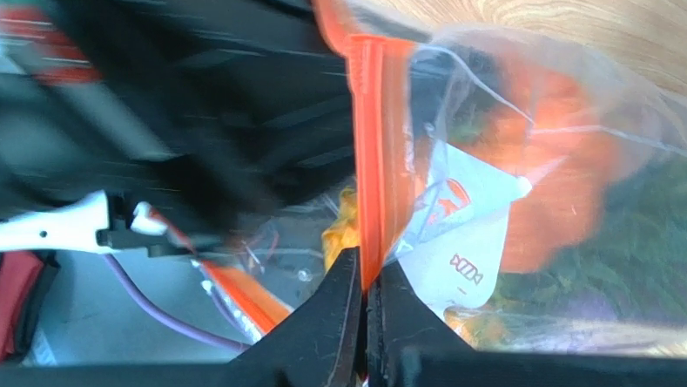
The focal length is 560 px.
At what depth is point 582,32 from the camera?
34.3 cm

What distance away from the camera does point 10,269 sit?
728 millimetres

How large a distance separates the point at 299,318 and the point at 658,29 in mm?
314

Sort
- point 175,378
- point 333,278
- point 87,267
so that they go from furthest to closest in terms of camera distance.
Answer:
point 87,267, point 333,278, point 175,378

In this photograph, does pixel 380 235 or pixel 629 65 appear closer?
pixel 380 235

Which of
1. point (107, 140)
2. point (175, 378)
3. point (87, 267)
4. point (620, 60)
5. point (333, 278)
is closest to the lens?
point (175, 378)

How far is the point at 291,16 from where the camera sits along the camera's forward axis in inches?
6.06

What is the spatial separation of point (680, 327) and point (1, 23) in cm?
32.6

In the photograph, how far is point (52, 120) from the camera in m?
0.140

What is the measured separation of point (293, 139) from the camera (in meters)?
0.169

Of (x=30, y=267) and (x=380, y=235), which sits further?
(x=30, y=267)

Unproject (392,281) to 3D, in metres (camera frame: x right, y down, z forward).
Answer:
(0.010, 0.018, 0.115)

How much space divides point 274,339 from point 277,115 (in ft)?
0.293

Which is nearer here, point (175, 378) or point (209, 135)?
point (175, 378)

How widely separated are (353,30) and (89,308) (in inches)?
25.59

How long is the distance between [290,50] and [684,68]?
0.265m

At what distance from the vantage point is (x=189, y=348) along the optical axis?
578 mm

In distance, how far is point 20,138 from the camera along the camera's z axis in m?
0.148

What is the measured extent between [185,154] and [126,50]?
1.27 inches

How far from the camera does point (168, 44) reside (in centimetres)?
13.3

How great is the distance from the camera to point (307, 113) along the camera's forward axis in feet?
0.543

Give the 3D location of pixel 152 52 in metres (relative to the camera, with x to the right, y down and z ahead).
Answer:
(-0.044, -0.033, 0.133)

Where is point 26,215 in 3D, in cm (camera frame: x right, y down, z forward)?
(-9.7, 0.7, 17.4)
